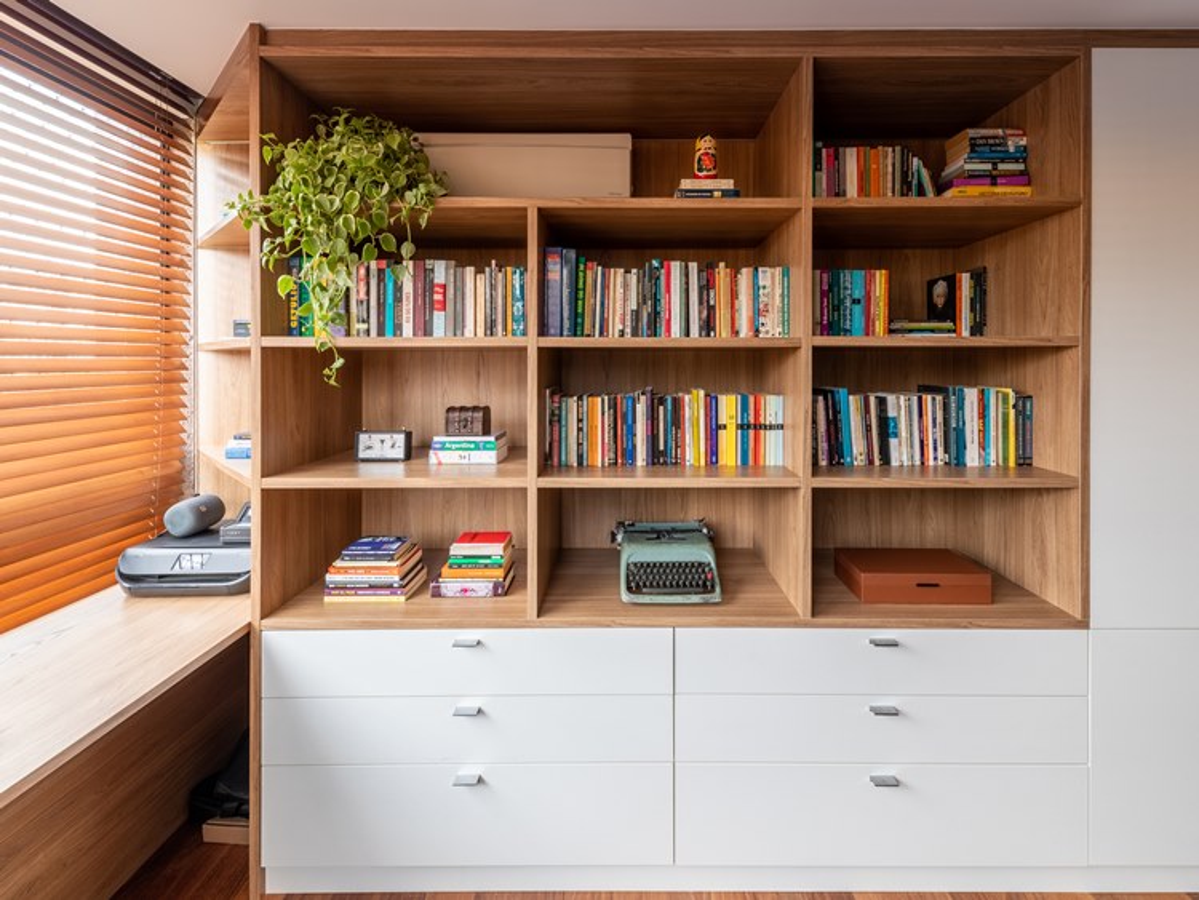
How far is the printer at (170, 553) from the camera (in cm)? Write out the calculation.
Edges: (118, 559), (251, 558)
Physical size ≈ 37.7 cm
Size in pixels = √((251 - 118)² + (559 - 558)²) = 133 px
Focal length ≈ 750 px
Distance = focal length · physical size / size in pixels = 750 · 37.7 / 133 = 212.6 cm
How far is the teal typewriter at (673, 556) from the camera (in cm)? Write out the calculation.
Edges: (619, 561), (716, 561)
Physical size ≈ 26.2 cm
Size in pixels = 716 - 619 = 97 px
Distance = focal length · physical size / size in pixels = 750 · 26.2 / 97 = 202.6 cm
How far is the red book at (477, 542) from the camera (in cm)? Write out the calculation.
Edges: (451, 544), (512, 544)
Physical size ≈ 17.2 cm
Size in pixels = 512 - 451 = 61 px
Distance = focal length · physical size / size in pixels = 750 · 17.2 / 61 = 211.5 cm
